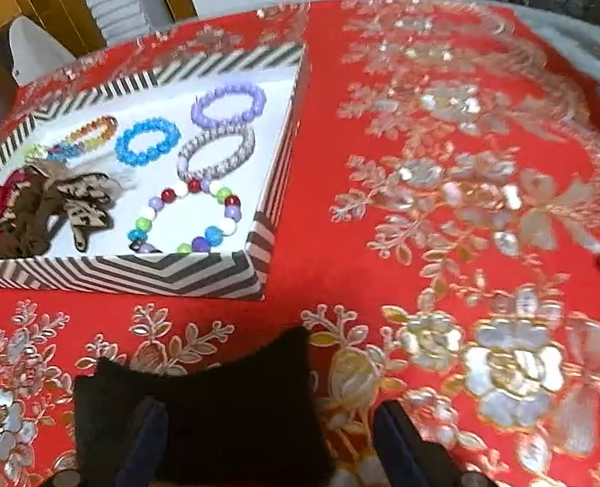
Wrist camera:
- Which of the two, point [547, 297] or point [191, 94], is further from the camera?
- point [191, 94]
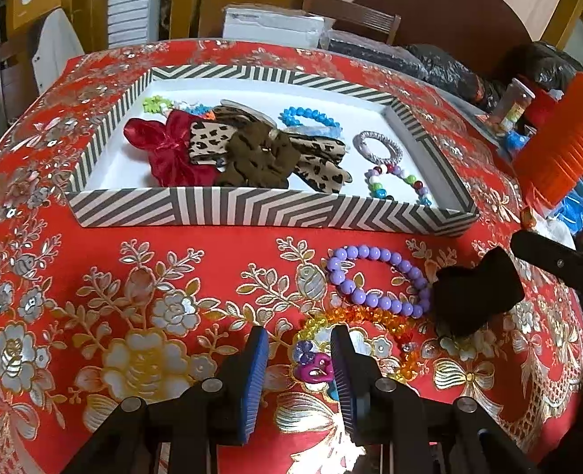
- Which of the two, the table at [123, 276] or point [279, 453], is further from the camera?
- the table at [123, 276]
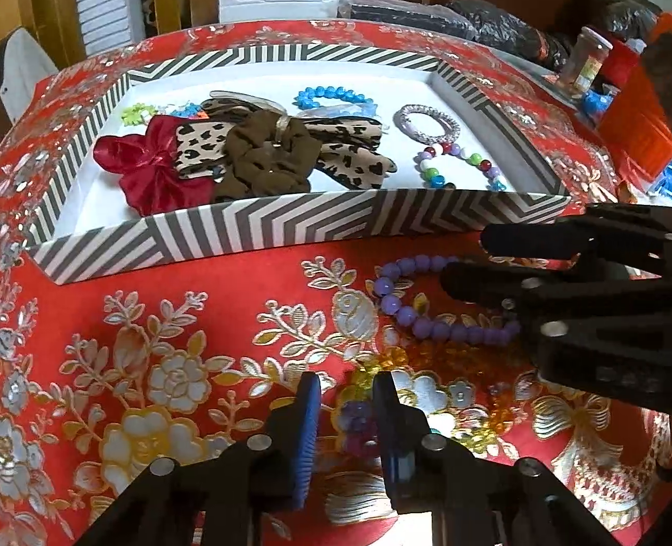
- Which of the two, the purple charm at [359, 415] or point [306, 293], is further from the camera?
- point [306, 293]
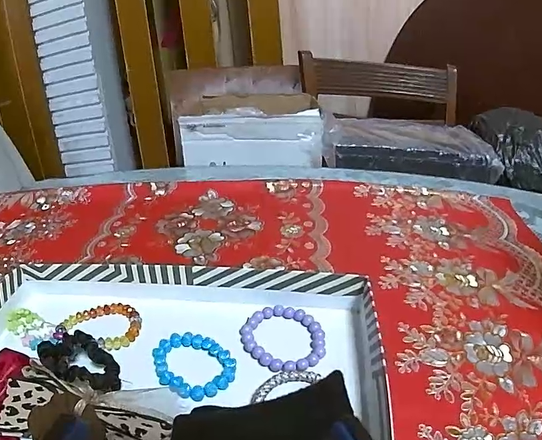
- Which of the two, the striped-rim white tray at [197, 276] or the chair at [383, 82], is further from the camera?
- the chair
